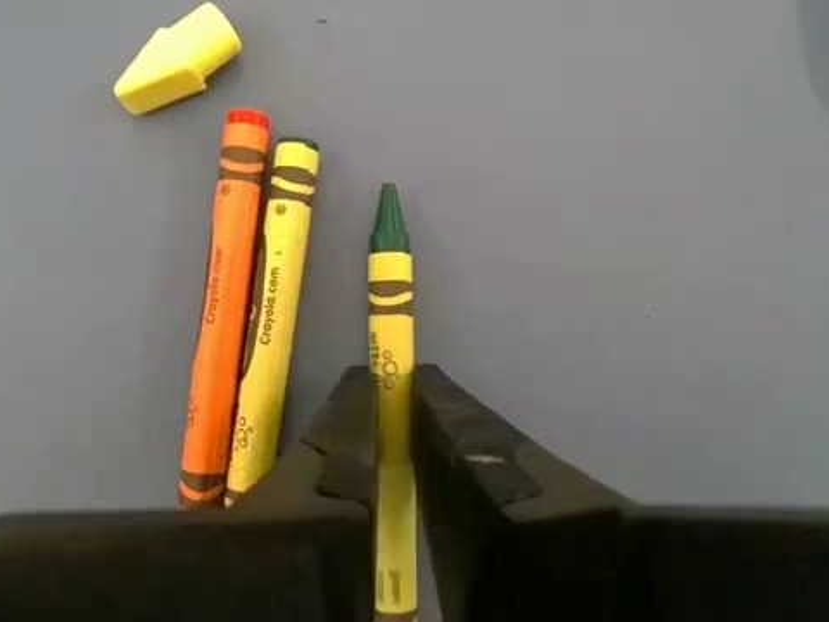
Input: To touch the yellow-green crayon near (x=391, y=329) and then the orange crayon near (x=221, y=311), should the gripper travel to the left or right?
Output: left
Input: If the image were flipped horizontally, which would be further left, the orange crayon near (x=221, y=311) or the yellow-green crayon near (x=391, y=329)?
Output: the yellow-green crayon
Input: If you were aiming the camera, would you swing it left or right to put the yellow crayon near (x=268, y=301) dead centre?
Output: left
